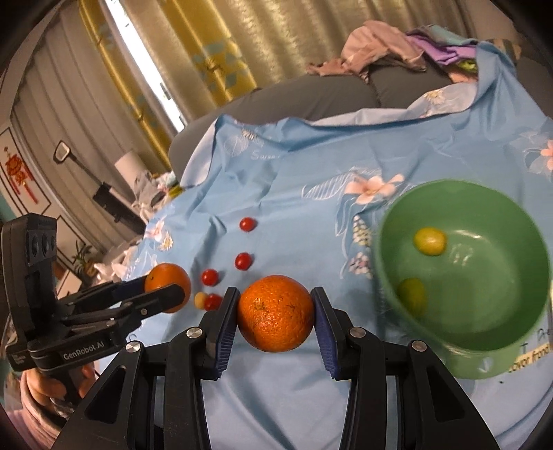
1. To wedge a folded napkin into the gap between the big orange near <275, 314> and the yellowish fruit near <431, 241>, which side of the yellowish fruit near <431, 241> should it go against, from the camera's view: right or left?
Left
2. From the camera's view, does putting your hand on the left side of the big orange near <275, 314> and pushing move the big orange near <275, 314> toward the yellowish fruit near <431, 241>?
Yes
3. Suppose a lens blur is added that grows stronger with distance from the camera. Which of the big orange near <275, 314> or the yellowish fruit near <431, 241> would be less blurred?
The big orange
